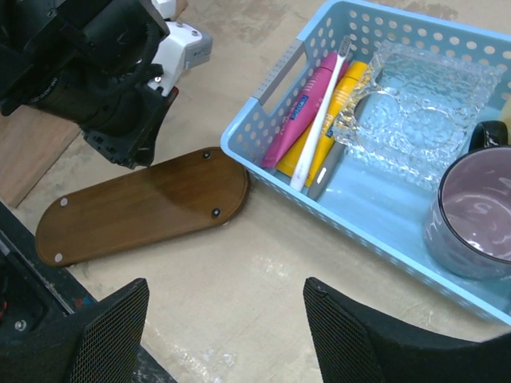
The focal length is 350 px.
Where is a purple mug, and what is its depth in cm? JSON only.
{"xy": [494, 221], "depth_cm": 30.9}
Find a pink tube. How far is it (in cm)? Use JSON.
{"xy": [299, 119], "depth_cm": 37.7}
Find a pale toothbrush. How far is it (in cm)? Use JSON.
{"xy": [301, 171], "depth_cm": 37.7}
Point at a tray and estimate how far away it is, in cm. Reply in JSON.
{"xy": [374, 207], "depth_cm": 35.3}
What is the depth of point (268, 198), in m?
0.402
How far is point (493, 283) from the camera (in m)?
0.295
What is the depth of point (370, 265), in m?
0.338
